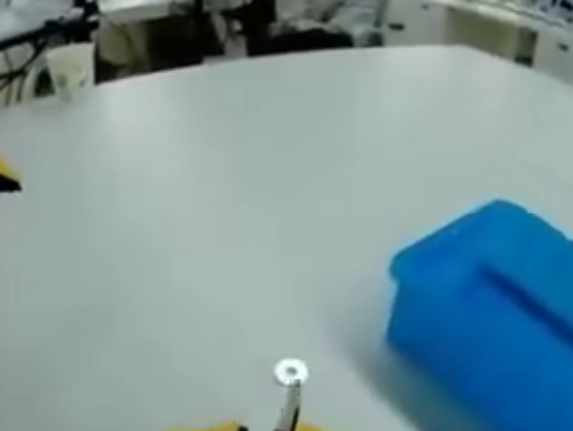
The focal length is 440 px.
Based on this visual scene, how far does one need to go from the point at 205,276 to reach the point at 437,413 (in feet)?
0.526

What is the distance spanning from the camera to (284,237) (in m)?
0.311

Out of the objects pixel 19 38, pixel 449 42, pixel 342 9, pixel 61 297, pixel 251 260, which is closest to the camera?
pixel 61 297

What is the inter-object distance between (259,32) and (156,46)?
0.676 m

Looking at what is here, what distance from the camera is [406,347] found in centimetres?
21.8

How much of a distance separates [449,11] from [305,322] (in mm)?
3261

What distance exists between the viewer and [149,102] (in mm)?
550

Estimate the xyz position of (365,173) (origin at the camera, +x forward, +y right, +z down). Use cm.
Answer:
(39.8, 7.3, -3.9)

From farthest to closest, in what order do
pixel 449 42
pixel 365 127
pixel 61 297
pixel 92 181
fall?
pixel 449 42
pixel 365 127
pixel 92 181
pixel 61 297

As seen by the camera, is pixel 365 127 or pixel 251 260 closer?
pixel 251 260

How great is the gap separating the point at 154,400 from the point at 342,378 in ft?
0.311

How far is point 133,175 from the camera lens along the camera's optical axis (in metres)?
0.380

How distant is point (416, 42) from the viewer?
312.7 centimetres

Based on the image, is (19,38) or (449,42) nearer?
(19,38)

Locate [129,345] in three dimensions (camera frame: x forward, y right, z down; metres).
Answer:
(0.221, -0.085, 0.071)

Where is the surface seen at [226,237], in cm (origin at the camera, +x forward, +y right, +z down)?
(30.8, -4.2, 1.6)

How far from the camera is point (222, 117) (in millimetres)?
503

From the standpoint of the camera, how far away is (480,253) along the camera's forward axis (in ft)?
0.877

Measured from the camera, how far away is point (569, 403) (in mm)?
138

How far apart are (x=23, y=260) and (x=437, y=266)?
0.275m

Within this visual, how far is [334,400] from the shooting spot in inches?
7.85

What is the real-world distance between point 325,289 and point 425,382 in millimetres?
86

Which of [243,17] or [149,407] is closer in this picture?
[149,407]
